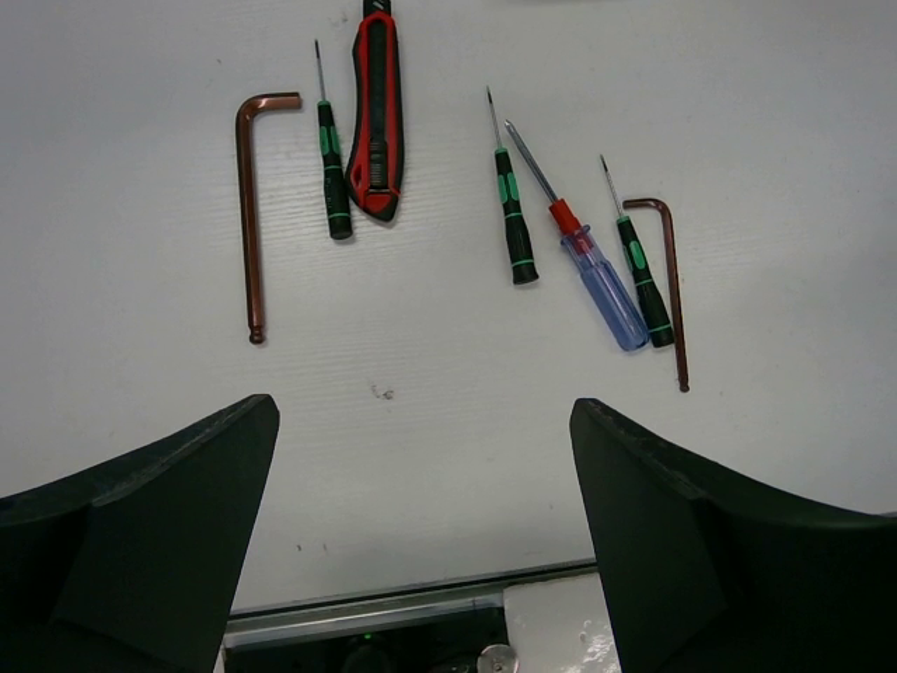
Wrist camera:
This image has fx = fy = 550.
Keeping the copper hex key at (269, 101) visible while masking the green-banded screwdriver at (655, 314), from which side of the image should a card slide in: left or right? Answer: Right
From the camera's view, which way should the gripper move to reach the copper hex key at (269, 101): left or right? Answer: Left
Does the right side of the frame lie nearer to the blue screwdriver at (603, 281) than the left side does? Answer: Yes
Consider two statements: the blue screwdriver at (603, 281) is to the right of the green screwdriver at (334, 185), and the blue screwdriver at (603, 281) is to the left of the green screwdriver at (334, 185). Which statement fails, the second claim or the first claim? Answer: The second claim
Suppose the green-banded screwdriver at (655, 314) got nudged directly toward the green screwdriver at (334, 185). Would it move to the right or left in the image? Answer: Left
